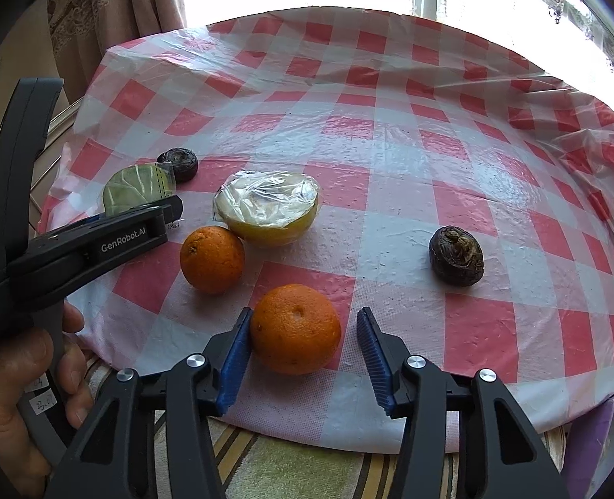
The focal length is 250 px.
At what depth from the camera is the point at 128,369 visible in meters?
0.062

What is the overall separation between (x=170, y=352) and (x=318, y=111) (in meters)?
0.309

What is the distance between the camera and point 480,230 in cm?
15.8

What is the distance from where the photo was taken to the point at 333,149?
22.6 cm

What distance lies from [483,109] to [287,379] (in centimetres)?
53.5

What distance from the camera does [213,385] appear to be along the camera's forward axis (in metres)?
0.066

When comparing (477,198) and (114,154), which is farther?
(114,154)

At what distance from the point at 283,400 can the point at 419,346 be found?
2.92 inches

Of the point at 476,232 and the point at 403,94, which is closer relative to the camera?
the point at 476,232

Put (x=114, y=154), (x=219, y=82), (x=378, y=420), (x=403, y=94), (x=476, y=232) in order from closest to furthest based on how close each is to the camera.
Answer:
(x=378, y=420)
(x=476, y=232)
(x=114, y=154)
(x=219, y=82)
(x=403, y=94)

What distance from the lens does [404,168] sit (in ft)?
0.670

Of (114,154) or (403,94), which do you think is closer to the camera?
(114,154)

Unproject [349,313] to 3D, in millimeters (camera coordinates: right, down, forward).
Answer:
(23, 34, 129)

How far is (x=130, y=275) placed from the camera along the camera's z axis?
15.1 centimetres

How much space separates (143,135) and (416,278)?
0.371 m

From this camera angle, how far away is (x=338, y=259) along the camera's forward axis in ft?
0.492

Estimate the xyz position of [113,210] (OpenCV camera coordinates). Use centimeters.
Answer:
(-14.3, -2.9, 14.0)

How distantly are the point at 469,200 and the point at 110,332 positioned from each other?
29.7 cm

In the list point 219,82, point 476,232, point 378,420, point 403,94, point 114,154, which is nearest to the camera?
point 378,420

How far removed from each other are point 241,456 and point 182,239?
0.148 meters

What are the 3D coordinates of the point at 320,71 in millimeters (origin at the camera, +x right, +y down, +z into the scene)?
(25, -330, 374)

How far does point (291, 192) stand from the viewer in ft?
0.465

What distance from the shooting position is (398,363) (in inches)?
2.98
